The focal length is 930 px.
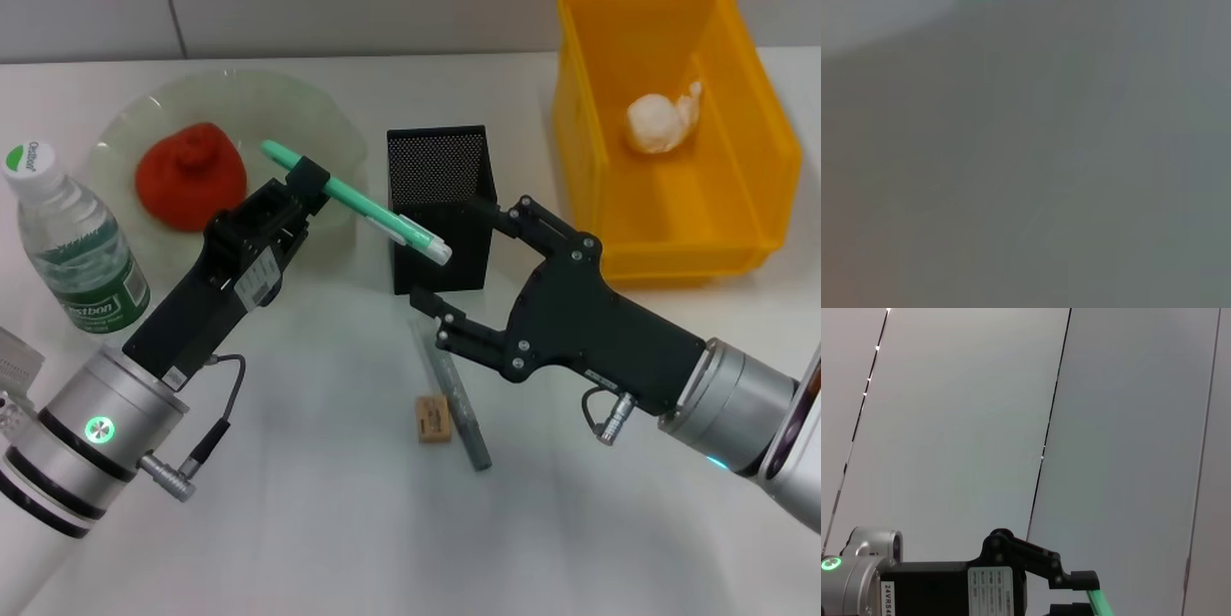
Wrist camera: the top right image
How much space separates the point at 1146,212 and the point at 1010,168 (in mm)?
89

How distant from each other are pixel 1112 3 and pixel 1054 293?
17.6 cm

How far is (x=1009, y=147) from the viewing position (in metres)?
0.48

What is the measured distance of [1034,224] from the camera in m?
0.51

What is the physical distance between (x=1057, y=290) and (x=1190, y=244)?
8.4cm

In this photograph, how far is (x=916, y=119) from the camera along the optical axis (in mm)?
456

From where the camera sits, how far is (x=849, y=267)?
49.1cm

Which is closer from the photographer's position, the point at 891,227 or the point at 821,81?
the point at 821,81

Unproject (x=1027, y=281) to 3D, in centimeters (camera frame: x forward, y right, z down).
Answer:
(52.7, 0.1, 7.3)

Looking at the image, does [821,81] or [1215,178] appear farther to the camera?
[1215,178]

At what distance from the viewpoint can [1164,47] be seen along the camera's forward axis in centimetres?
47.4

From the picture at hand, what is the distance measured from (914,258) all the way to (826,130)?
9.1 centimetres

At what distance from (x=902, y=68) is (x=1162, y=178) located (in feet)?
0.53

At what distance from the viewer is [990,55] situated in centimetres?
45.0

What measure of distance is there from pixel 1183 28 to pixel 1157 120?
0.170 feet

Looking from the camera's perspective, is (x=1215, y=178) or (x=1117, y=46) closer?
(x=1117, y=46)

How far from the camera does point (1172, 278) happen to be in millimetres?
555

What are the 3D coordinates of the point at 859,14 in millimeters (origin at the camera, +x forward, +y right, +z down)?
(424, -74, -62)

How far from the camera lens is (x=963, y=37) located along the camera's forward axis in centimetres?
44.2

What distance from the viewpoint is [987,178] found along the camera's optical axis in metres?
0.48

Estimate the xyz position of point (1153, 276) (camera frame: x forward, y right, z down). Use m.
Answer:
(0.550, 0.077, 0.073)
